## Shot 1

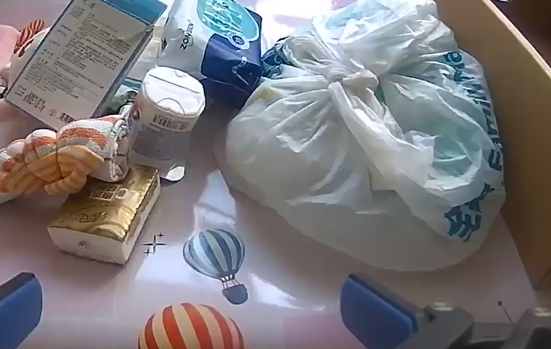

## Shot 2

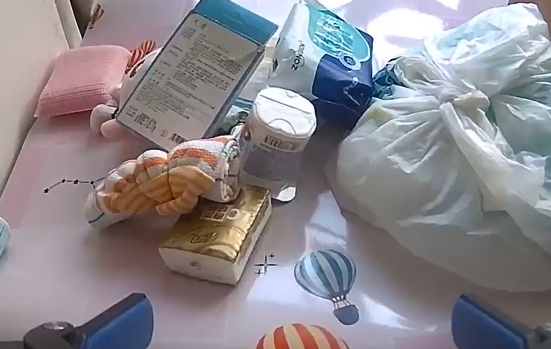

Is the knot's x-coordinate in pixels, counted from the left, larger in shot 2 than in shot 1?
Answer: Yes.
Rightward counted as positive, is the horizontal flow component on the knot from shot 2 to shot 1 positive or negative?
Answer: Negative.
